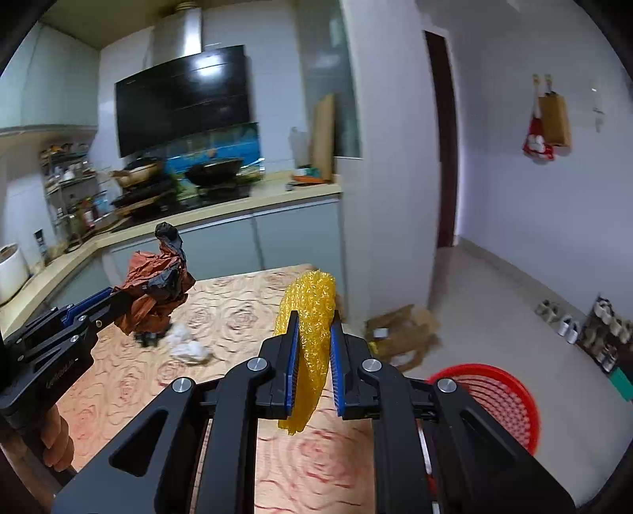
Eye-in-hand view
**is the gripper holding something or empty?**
holding something

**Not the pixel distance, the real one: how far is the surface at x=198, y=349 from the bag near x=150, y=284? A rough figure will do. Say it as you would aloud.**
two hundred thirty-one millimetres

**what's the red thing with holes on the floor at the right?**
It's a red plastic basket.

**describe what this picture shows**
A black gripper holds a yellow crinkled item over a rose-patterned table in a home kitchen, with a stove and counter behind and shoes along the wall at the right.

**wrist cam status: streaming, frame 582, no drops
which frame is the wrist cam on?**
The wrist cam is on frame 582.

